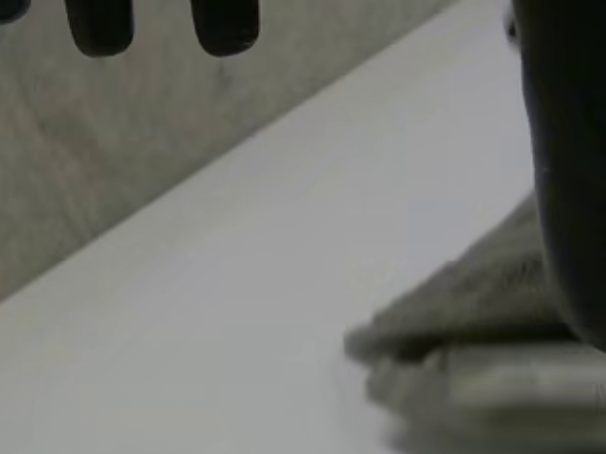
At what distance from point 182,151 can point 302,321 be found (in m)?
0.369

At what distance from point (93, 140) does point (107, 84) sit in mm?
55

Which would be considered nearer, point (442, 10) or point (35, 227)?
point (35, 227)

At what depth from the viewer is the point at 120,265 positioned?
24.30 inches

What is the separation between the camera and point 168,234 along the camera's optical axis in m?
0.638

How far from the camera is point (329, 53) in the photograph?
875mm

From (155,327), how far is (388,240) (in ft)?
0.533

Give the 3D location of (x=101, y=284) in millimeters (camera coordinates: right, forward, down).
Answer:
(-163, 597, 47)

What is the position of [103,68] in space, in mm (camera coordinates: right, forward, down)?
(-189, 703, -150)

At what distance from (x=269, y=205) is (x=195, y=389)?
0.223 meters

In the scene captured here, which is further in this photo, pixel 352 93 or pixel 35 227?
pixel 352 93

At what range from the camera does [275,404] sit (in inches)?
14.99

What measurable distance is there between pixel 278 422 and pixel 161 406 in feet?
0.265

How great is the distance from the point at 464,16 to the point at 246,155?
13.60 inches

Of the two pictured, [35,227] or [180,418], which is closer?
[180,418]

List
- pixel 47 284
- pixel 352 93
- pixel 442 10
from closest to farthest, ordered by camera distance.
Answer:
pixel 47 284
pixel 352 93
pixel 442 10

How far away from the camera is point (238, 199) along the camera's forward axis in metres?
0.650

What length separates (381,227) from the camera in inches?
19.92

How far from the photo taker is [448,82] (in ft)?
2.388

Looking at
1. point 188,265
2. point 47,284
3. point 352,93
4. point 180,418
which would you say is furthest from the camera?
point 352,93

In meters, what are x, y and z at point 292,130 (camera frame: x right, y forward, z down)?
(-0.012, 0.772, -0.098)

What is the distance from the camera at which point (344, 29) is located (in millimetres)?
888

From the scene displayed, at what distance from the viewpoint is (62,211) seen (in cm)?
68.4
